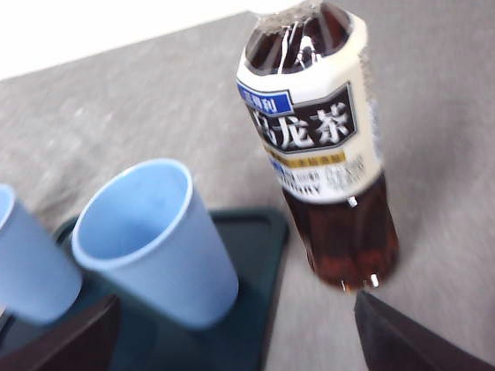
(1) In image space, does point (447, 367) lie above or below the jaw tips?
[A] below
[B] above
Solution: A
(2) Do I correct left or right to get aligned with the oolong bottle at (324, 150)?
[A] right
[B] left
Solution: A
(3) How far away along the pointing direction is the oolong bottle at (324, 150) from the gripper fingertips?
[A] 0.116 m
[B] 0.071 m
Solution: B
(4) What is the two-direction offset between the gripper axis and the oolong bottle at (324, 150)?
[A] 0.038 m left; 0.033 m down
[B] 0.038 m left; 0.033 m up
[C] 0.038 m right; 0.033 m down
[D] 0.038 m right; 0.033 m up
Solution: D
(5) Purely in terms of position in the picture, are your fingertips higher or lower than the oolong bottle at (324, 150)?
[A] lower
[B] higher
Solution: A
